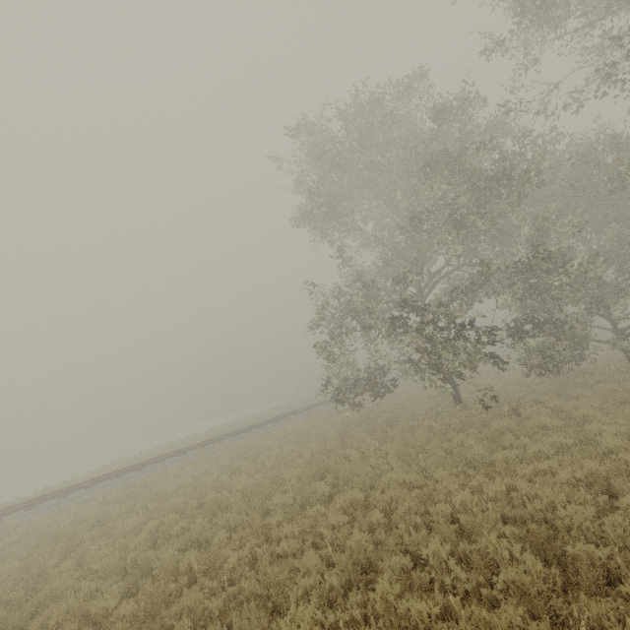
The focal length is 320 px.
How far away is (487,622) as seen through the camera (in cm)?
436

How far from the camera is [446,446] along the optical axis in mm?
10516

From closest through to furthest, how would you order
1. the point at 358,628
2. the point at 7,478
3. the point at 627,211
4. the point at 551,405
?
the point at 358,628 < the point at 551,405 < the point at 627,211 < the point at 7,478

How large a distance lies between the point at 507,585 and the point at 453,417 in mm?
10186

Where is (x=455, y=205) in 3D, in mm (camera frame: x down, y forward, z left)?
(-3923, 11258, -5013)

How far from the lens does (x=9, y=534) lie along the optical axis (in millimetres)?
12938

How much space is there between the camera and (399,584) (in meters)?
4.80

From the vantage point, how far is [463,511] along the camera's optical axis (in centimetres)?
671

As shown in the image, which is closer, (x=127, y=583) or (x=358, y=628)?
(x=358, y=628)

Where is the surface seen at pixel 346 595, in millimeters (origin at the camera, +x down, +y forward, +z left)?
(4855, 5461, -538)

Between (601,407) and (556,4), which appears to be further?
(601,407)

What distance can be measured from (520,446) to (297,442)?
1130cm

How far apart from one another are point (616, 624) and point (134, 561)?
915cm

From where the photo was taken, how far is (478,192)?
36.2 feet

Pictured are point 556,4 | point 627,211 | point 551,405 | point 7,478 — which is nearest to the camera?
point 556,4

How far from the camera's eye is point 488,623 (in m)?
4.34

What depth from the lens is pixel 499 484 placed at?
6844mm

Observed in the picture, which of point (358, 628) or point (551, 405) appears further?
point (551, 405)

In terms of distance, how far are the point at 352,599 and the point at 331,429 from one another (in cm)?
1322

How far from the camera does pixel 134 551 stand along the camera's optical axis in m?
8.88

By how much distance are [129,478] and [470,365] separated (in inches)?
740
